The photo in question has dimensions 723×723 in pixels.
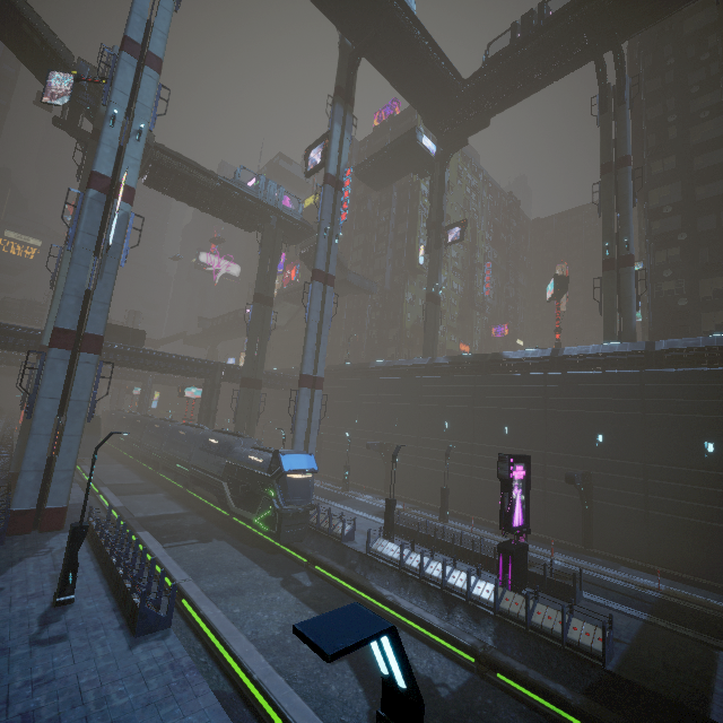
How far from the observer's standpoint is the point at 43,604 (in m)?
11.9

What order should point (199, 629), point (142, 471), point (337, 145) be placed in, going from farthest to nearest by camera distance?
point (142, 471) > point (337, 145) > point (199, 629)

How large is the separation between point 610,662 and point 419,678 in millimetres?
6174

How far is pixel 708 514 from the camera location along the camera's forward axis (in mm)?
20438

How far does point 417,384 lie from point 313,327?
13.1m

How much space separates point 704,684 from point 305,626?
1620 centimetres

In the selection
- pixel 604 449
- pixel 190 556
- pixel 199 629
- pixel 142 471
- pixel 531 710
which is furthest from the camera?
pixel 142 471

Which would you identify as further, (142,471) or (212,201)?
(142,471)

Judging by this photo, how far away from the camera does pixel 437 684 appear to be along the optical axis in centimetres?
1151

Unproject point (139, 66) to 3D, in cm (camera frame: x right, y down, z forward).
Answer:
(-1376, -1831, 2241)

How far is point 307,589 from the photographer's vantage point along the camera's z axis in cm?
1700

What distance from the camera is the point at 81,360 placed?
63.3ft

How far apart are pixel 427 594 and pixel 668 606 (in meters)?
10.9

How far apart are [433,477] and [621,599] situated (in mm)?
17934

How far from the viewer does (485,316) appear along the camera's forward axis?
74000mm

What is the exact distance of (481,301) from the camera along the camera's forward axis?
240 ft

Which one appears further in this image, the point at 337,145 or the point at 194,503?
the point at 337,145

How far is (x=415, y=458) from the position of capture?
117ft

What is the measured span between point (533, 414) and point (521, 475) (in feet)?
44.2

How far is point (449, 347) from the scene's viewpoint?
66.8 m

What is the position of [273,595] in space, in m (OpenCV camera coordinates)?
(-3.89, 10.43, 16.08)

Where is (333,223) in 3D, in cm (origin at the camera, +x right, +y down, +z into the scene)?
(-245, -1227, 3206)

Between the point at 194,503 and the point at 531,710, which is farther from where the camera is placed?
the point at 194,503
